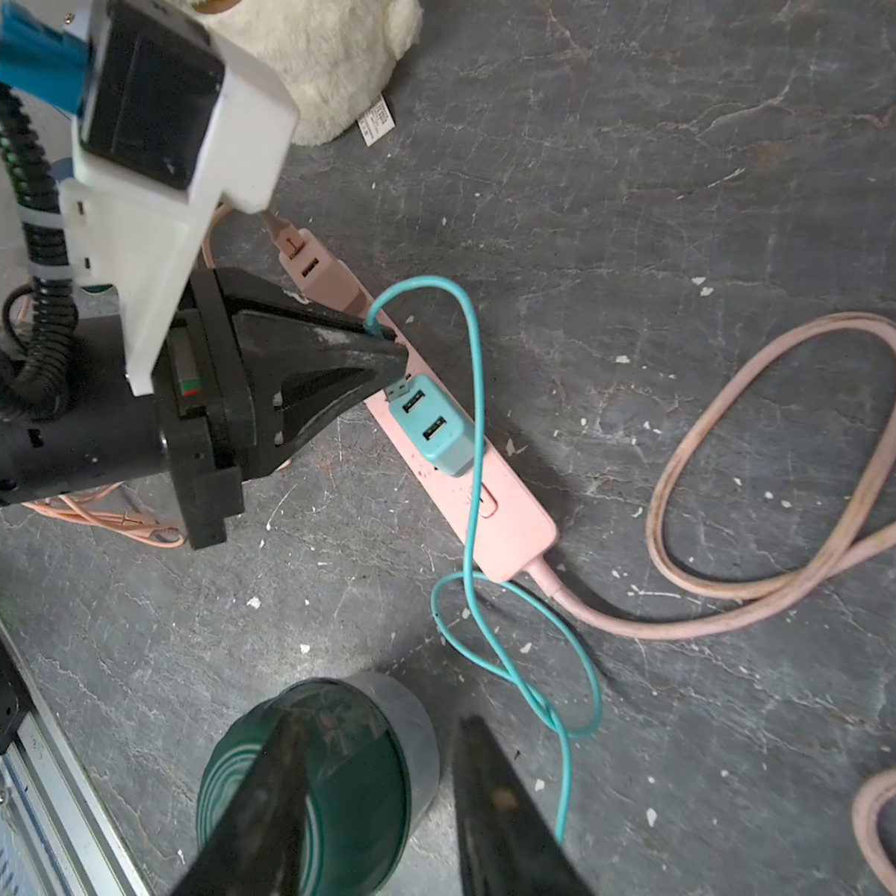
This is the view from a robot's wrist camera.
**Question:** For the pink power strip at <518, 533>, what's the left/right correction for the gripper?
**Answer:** Right by 67 millimetres

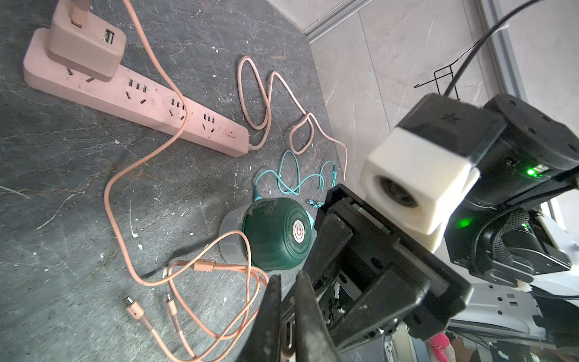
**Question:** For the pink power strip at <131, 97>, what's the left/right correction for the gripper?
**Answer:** Left by 163 millimetres

